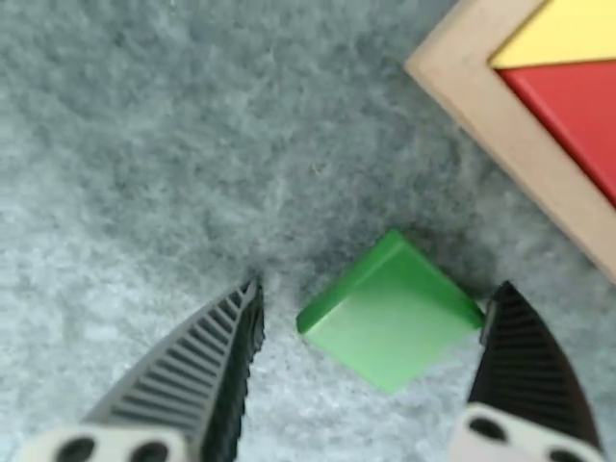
Q: How much further away from here is pixel column 261, row 330 than pixel column 223, row 84?
A. 90 mm B. 12 mm C. 46 mm D. 24 mm
A: D
Q: How far is pixel column 127, row 235 from where the picture was taken?
A. 109 mm B. 60 mm C. 33 mm D. 200 mm
A: A
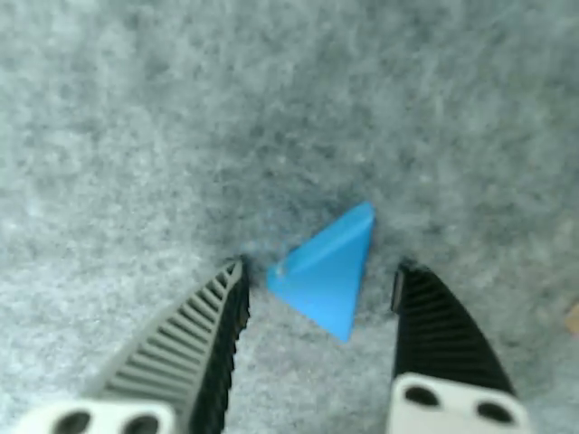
Q: How much further away from here is pixel column 568, row 301 than pixel column 460, row 52?
A. 44 mm B. 144 mm C. 97 mm D. 65 mm
A: A
Q: How far is pixel column 378, row 21 from where the picture was taken?
A. 49 mm B. 82 mm
A: B
